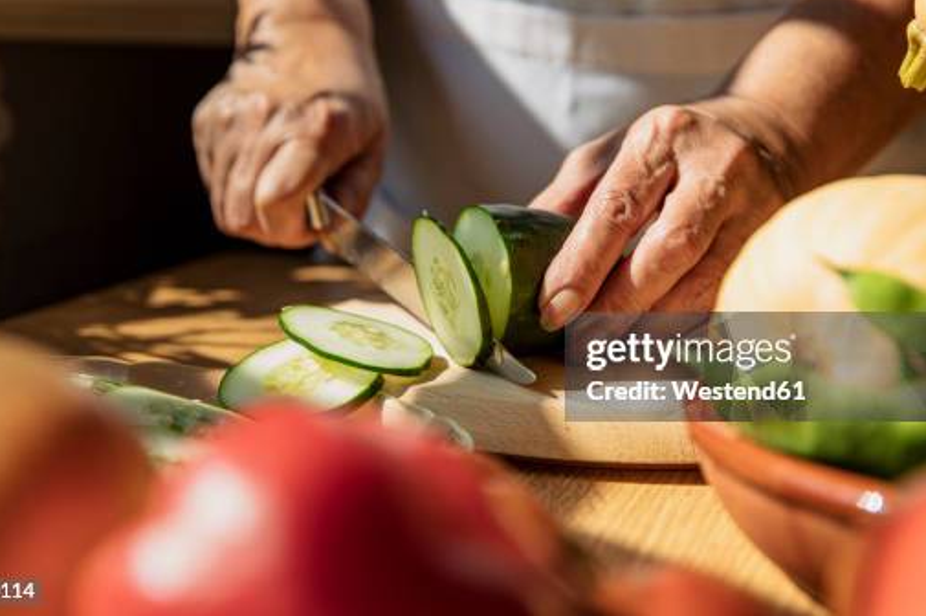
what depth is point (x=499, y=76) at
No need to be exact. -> 1.07 metres
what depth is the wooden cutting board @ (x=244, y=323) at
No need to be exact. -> 0.95 metres
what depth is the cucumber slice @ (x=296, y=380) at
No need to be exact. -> 0.77 metres
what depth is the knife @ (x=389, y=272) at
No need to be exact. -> 0.91 metres
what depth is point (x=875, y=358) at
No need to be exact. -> 0.55 metres
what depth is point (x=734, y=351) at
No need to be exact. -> 0.59 metres
